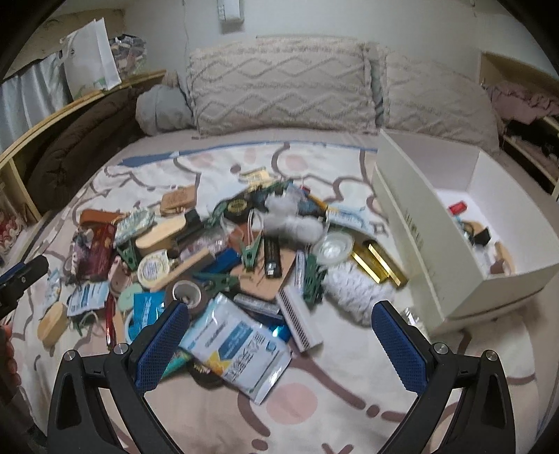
Query: Give the depth of the spot at (231, 410) relative to the camera.
Options: 281 mm | 147 mm
Result: 147 mm
Query: Estimate the true distance between the spot at (231, 410) and the spot at (299, 419).
Options: 134 mm | 62 mm
Result: 62 mm
Query: Can you tell how far the spot at (201, 313) is from the camera?
Options: 186 mm | 98 mm
Result: 186 mm
Query: How far into the scene is the spot at (124, 155), counting from the camera?
Options: 329 mm | 617 mm | 175 mm | 93 mm
Result: 617 mm
Query: Next: the spot at (299, 419) or the spot at (220, 383), which is closer to the camera?
Options: the spot at (299, 419) | the spot at (220, 383)
Result: the spot at (299, 419)
